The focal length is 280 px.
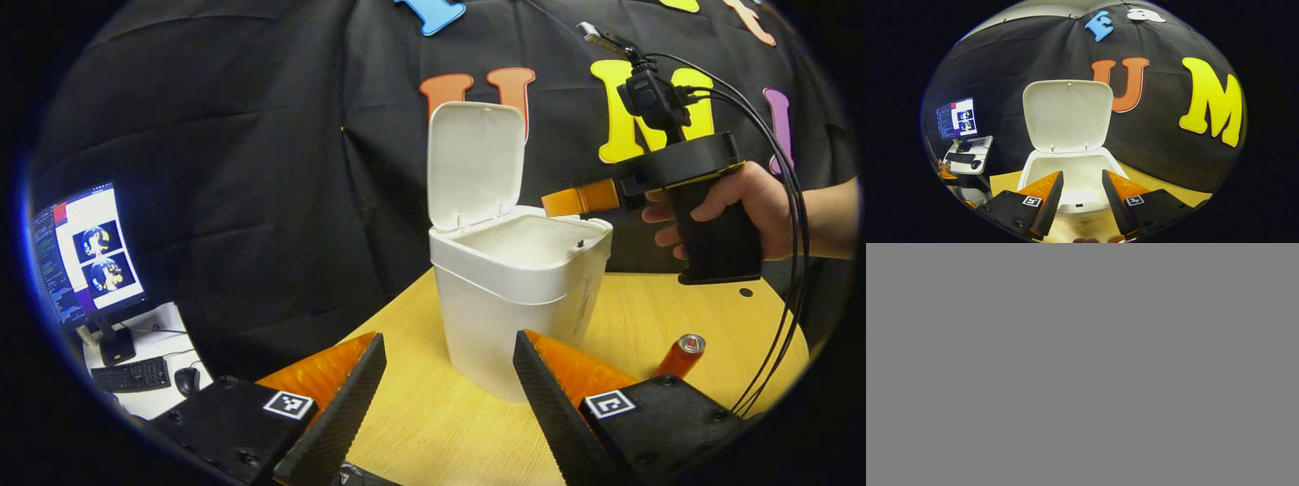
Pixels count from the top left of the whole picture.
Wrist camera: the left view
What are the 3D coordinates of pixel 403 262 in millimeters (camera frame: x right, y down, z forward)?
(-100, 75, 920)

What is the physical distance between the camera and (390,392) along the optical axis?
39.5cm

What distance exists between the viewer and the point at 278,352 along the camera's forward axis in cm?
77.1

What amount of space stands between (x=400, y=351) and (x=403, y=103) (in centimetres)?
71.5

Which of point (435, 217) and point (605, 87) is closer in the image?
point (435, 217)

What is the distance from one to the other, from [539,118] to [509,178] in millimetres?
304

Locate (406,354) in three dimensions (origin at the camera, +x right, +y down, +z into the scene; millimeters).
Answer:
(-53, 237, 486)

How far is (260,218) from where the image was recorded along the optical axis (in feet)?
2.198

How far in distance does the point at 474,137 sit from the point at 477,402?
441mm

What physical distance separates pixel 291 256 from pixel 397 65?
2.369ft

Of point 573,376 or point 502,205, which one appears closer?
point 573,376

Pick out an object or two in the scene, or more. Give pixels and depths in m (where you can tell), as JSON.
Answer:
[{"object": "garbage bin", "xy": [514, 295], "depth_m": 0.256}, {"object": "wooden table", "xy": [441, 435]}, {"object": "pop can", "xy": [677, 355]}]

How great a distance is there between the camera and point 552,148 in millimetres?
592

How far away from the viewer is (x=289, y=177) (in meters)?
0.703

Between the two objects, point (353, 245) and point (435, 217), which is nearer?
point (435, 217)

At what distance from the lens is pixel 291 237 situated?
29.50 inches

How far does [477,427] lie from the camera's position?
31.1 centimetres

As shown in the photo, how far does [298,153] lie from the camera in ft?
2.284
